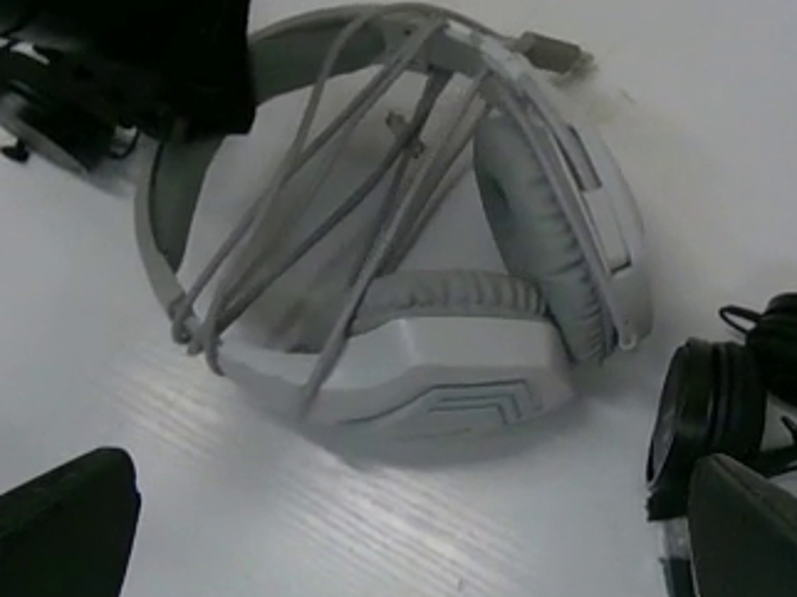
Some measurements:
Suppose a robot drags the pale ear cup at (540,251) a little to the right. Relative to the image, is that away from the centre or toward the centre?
away from the centre
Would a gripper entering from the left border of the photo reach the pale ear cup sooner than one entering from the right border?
no
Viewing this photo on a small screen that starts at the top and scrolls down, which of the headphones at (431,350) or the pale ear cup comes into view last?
the headphones
